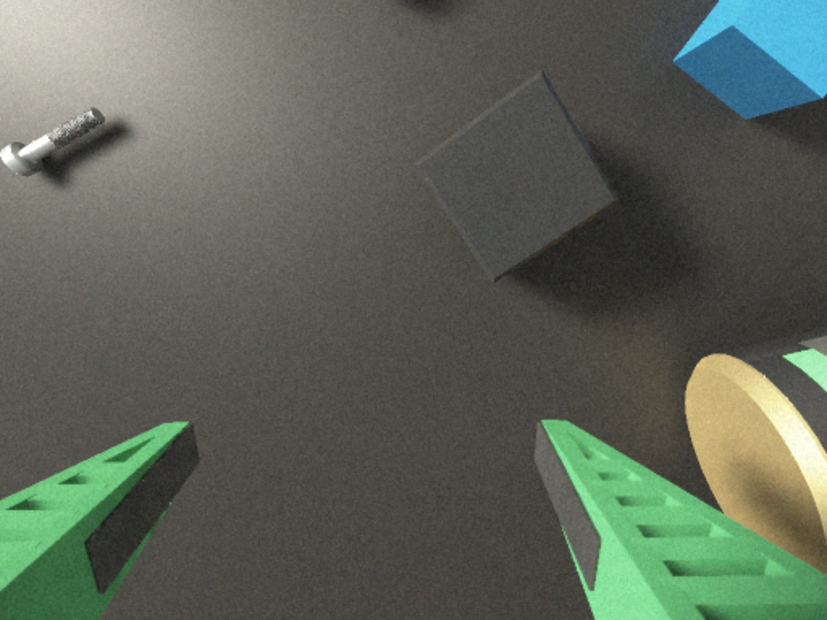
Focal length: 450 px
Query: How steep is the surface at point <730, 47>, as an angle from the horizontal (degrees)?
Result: 90 deg
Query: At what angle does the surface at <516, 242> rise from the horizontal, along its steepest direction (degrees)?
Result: 0 deg
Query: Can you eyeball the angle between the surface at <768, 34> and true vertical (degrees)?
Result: 90 deg
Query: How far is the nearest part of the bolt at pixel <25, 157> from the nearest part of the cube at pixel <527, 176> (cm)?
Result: 11.7 cm
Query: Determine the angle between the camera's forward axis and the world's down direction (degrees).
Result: 14 deg
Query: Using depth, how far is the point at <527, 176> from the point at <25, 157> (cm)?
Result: 18.0 cm
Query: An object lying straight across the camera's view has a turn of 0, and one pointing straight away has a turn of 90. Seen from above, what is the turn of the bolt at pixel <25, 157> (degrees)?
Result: 25 deg
